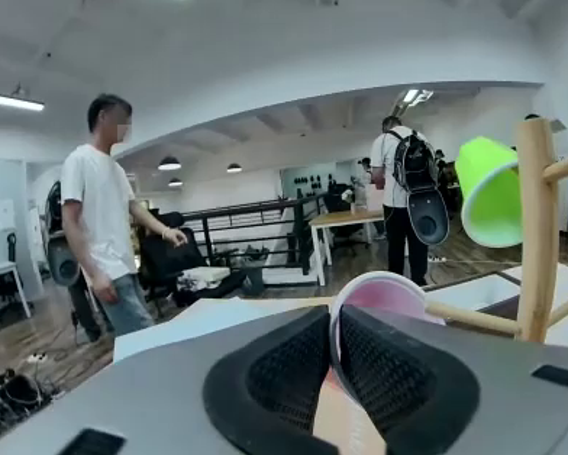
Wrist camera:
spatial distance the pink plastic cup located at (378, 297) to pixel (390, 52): 124.1 inches
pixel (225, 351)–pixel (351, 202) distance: 105.1 inches
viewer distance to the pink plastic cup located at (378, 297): 4.9 inches
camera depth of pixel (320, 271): 101.7 inches
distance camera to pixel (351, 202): 101.7 inches
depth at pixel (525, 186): 2.9 inches
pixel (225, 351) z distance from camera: 2.9 inches
